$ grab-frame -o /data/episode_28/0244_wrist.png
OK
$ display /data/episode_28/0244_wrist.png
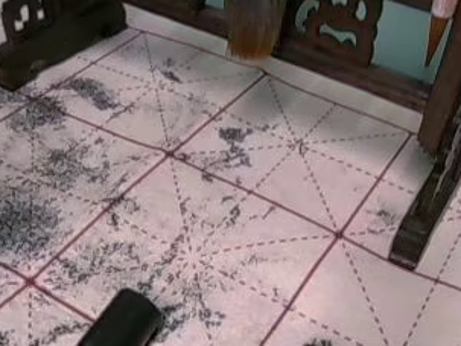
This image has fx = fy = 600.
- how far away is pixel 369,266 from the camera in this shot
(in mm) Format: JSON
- {"estimate_mm": 273}
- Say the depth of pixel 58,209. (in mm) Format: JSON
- {"estimate_mm": 298}
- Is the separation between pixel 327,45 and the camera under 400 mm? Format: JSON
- {"estimate": true}
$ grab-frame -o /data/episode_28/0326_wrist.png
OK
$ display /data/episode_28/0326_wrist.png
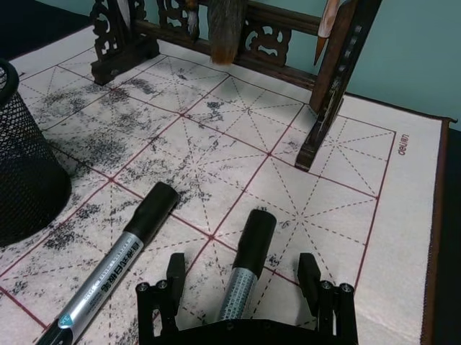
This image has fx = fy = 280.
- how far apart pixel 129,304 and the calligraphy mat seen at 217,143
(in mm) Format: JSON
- {"estimate_mm": 156}
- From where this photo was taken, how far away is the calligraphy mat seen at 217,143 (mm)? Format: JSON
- {"estimate_mm": 275}
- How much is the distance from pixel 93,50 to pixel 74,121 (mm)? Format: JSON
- {"estimate_mm": 158}
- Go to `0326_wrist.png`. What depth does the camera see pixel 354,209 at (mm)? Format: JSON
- {"estimate_mm": 229}
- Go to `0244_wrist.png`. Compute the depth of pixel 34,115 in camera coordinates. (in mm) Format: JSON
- {"estimate_mm": 358}
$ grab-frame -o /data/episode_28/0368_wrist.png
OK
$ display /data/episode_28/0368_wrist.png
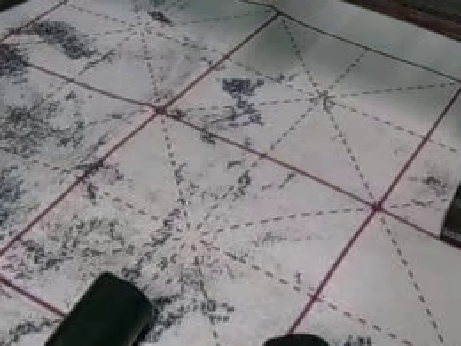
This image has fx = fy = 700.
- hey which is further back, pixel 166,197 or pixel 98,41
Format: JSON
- {"estimate": "pixel 98,41"}
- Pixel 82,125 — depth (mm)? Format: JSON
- {"estimate_mm": 301}
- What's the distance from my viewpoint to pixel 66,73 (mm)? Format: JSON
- {"estimate_mm": 330}
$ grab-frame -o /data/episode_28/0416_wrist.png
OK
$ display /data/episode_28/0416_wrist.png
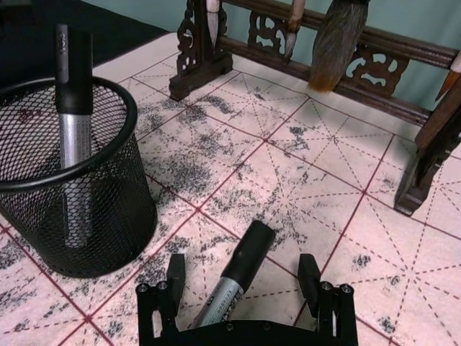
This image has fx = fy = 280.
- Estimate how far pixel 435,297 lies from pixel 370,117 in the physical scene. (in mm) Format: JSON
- {"estimate_mm": 198}
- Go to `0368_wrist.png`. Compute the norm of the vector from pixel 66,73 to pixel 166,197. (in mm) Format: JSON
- {"estimate_mm": 95}
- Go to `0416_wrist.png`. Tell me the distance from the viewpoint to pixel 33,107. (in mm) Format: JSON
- {"estimate_mm": 182}
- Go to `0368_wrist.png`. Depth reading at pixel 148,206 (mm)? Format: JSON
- {"estimate_mm": 264}
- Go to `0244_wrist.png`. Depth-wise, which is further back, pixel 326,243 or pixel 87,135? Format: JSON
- {"estimate": "pixel 87,135"}
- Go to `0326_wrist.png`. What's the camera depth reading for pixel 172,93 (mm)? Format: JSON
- {"estimate_mm": 328}
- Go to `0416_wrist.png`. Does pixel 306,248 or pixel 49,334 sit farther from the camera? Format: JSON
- {"estimate": "pixel 306,248"}
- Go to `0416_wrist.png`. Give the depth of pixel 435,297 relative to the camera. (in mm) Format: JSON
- {"estimate_mm": 185}
